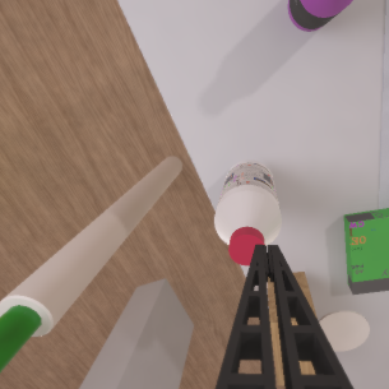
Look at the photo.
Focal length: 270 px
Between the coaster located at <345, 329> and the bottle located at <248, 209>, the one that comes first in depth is the bottle.
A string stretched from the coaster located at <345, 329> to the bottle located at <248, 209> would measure 0.3 m.
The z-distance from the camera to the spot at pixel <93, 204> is 1.5 m.
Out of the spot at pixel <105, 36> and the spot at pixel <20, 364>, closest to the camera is the spot at pixel <105, 36>.
